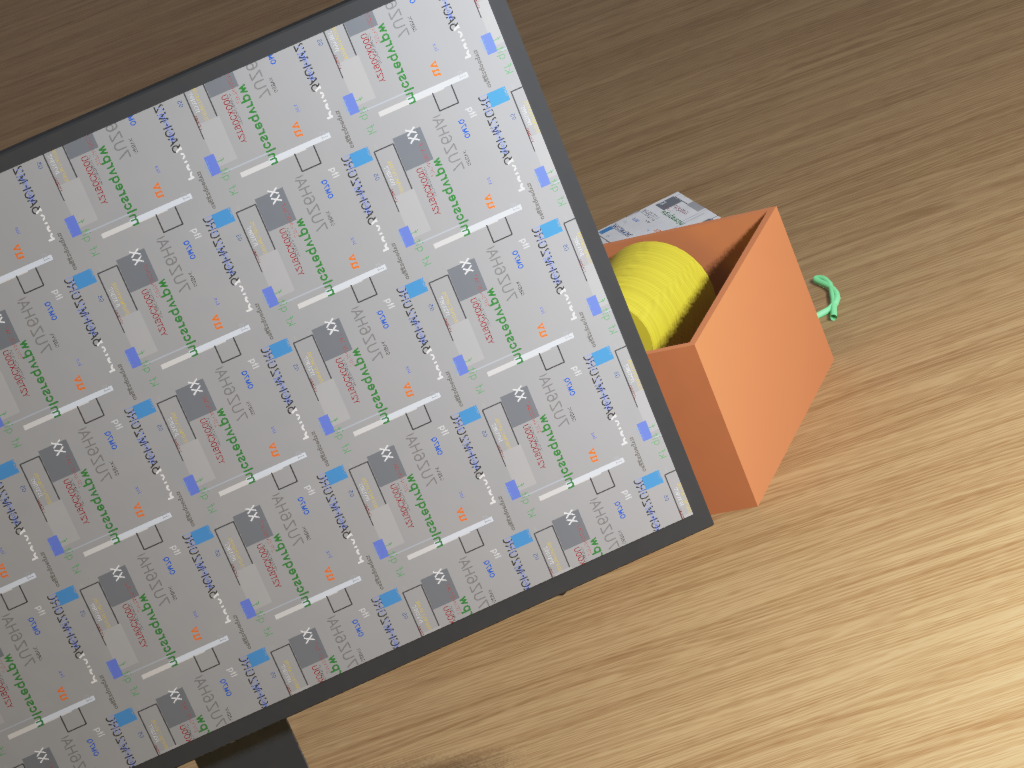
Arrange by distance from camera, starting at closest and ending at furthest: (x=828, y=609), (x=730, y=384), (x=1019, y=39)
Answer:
1. (x=828, y=609)
2. (x=730, y=384)
3. (x=1019, y=39)

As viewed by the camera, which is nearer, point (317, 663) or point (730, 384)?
point (317, 663)

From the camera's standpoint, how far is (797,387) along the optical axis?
2398 millimetres

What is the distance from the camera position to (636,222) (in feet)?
9.217

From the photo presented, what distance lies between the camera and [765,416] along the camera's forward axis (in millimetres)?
2340

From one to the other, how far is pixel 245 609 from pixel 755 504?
18.19 inches

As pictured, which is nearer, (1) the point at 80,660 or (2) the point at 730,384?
(1) the point at 80,660

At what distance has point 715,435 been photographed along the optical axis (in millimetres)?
2286

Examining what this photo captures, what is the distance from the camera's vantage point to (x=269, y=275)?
1.899 m

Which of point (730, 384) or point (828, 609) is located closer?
point (828, 609)

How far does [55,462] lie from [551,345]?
0.274 meters

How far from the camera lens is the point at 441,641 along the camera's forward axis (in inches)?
78.15

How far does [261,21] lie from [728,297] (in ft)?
5.214

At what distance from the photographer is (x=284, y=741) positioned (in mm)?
1994

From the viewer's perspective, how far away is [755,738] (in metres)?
2.032

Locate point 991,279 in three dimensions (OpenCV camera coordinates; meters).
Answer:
(0.332, -0.072, 2.488)

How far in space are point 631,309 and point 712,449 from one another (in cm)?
12.9

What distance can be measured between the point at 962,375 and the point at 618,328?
0.480m

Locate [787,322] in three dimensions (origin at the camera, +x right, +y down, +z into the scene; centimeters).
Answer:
(18.4, -4.1, 240.3)

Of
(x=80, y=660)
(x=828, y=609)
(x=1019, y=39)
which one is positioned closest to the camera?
(x=80, y=660)

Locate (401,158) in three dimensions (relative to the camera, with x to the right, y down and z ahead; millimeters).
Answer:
(-58, -119, 1894)

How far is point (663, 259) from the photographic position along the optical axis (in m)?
2.427

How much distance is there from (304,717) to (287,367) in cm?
41.8
